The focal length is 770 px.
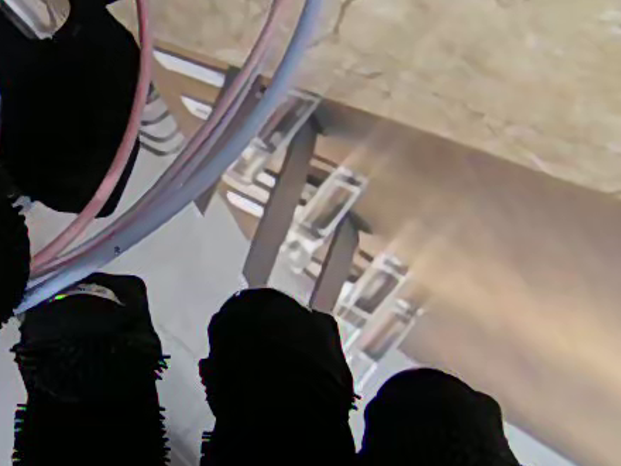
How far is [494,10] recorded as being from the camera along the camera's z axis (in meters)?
0.360

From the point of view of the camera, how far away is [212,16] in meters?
0.594

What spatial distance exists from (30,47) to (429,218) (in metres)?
0.437

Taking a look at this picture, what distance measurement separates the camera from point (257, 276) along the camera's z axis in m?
0.611

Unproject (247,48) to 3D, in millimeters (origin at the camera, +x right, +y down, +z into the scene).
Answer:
(-52, -145, 617)

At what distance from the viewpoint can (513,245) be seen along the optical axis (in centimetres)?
52.1

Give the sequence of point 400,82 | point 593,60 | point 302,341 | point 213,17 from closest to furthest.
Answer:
point 302,341
point 593,60
point 400,82
point 213,17

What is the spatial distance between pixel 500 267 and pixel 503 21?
0.632 ft

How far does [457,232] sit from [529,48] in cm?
18.6

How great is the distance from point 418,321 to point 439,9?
214mm

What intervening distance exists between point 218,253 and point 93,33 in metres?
0.500

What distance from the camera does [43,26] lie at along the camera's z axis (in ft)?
0.457

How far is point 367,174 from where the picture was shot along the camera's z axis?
60.0 cm

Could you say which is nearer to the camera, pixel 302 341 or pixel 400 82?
pixel 302 341

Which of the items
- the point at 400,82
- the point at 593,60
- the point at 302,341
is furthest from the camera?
the point at 400,82

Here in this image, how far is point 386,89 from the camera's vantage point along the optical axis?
1.701 ft

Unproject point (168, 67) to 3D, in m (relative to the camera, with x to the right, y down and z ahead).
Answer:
(-0.151, -0.176, 0.811)

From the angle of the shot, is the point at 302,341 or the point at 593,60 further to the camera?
the point at 593,60

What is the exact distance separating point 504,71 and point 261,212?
274 mm

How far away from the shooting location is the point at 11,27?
0.137 metres

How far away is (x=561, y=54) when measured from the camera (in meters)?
0.364

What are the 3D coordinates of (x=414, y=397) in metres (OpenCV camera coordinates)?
(0.013, 0.023, 0.114)
